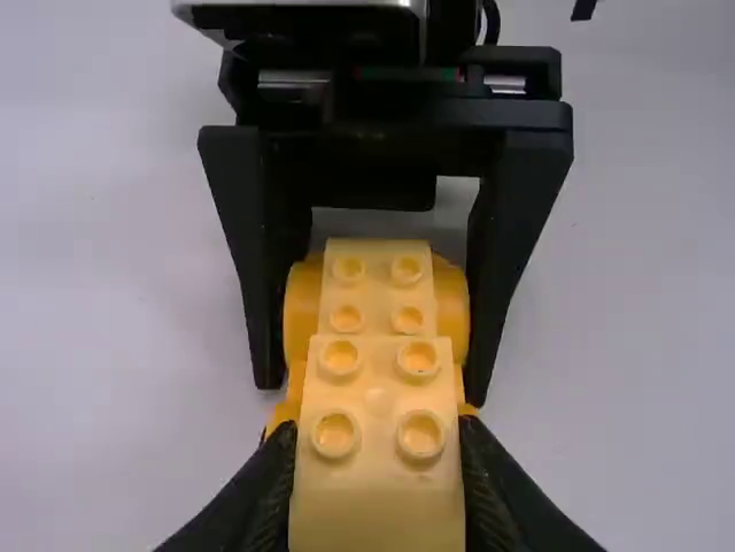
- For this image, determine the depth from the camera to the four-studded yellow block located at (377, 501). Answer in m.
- 0.080 metres.
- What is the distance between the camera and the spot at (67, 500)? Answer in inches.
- 5.2 inches.
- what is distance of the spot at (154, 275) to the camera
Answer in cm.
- 18.0 centimetres.
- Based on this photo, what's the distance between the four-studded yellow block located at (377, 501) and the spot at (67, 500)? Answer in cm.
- 10.8 centimetres.
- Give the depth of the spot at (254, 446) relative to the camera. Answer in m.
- 0.141 metres.
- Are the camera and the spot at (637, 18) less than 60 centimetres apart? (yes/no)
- Yes.
